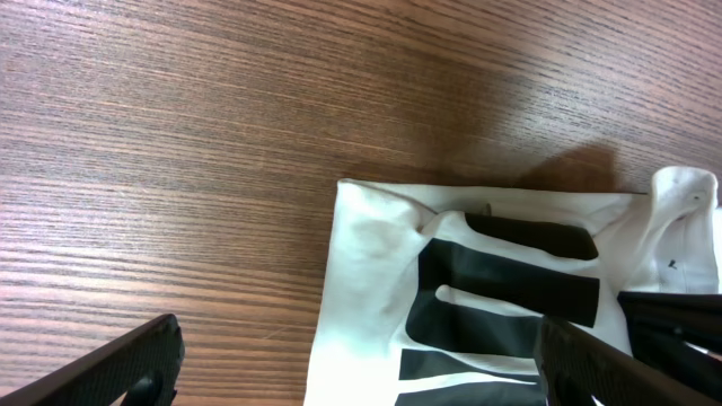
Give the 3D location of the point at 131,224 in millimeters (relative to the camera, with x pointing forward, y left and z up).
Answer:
(163, 103, -9)

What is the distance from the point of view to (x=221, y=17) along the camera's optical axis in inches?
5.41

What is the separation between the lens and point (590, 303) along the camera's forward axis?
15.8 centimetres

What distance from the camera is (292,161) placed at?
16.6 centimetres

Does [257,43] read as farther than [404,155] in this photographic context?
No

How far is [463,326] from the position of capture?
0.551 feet

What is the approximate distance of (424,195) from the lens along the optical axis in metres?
0.186

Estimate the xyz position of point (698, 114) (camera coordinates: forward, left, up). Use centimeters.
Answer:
(20.2, -18.8, 5.0)

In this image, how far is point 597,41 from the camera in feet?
0.563

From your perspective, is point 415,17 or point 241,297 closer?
point 415,17

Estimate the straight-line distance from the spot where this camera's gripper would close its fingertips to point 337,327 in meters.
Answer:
0.083

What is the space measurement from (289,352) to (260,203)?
0.097 m

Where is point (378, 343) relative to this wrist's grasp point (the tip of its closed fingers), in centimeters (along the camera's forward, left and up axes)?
(7.8, -0.9, -3.2)

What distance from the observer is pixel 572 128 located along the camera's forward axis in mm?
189

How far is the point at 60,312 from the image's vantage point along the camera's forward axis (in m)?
0.174

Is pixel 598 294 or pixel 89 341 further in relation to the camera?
pixel 89 341

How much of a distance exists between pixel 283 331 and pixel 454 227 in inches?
4.43

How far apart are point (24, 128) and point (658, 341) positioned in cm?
27.2

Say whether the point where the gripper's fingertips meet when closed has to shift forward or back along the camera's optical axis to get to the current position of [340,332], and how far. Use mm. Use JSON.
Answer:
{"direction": "forward", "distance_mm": 79}

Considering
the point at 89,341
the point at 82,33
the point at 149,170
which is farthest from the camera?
the point at 89,341

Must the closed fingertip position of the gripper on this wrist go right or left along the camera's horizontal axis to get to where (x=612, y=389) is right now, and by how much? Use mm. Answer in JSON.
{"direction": "right", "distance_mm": 48}

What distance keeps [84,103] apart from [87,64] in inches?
0.58

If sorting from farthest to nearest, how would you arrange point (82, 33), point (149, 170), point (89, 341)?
1. point (89, 341)
2. point (149, 170)
3. point (82, 33)

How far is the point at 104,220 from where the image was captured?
160 millimetres

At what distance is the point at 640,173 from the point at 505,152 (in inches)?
3.62

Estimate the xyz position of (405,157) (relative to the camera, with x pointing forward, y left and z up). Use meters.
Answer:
(0.176, -0.021, 0.023)

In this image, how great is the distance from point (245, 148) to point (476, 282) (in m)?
0.120
